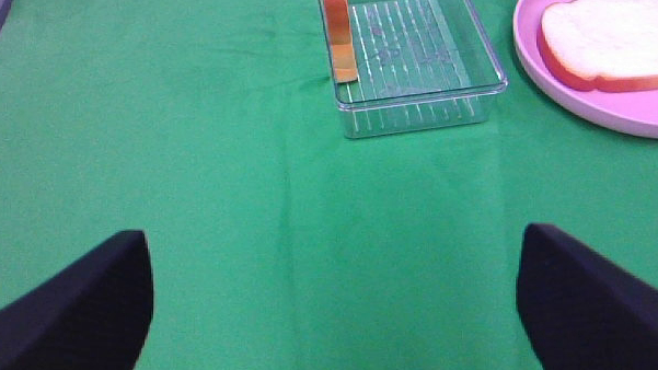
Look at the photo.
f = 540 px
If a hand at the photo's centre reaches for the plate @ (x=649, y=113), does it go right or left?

right

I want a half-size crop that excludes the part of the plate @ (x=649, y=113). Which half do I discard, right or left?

right

